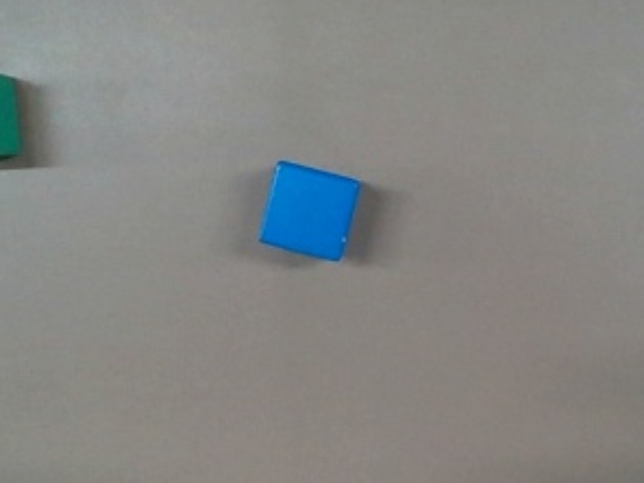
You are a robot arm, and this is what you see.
[request] what is distance of the surface at (394, 68) to the camera
Reply in plain English.
[reply] In camera coordinates, the surface at (394, 68) has a depth of 53.9 cm.
[request] what is distance of the surface at (94, 79) to the camera
Reply in plain English.
[reply] In camera coordinates, the surface at (94, 79) has a depth of 55.7 cm.
[request] what is distance of the surface at (621, 373) to the camera
Reply in plain English.
[reply] In camera coordinates, the surface at (621, 373) has a depth of 53.8 cm.
[request] what is distance of the surface at (577, 75) to the camera
Reply in plain English.
[reply] In camera coordinates, the surface at (577, 75) has a depth of 52.9 cm.
[request] what is distance of the surface at (94, 475) to the camera
Reply in plain English.
[reply] In camera coordinates, the surface at (94, 475) has a depth of 57.5 cm.
